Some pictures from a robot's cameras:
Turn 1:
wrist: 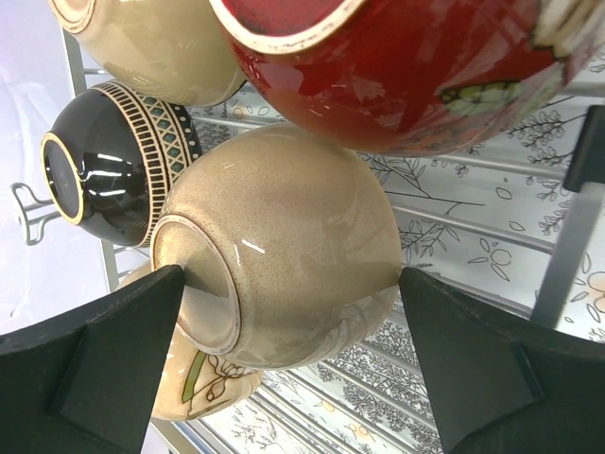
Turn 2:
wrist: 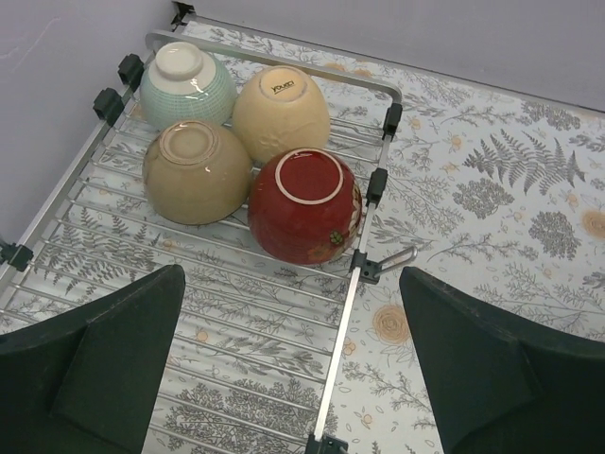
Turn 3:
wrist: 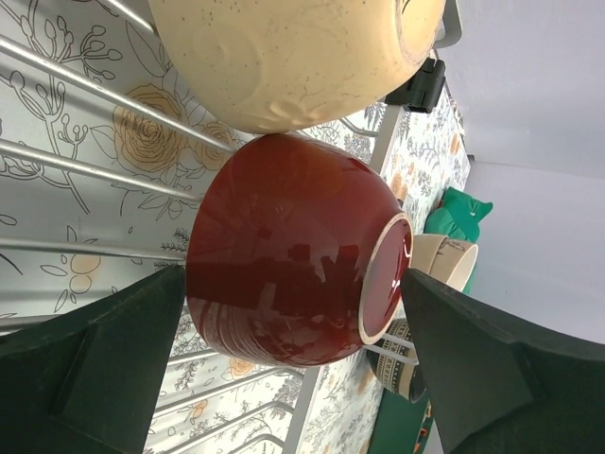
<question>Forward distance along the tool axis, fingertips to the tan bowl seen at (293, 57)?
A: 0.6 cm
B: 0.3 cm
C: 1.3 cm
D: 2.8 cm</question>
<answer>D</answer>
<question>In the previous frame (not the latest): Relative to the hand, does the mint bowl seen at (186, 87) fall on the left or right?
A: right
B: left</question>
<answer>B</answer>
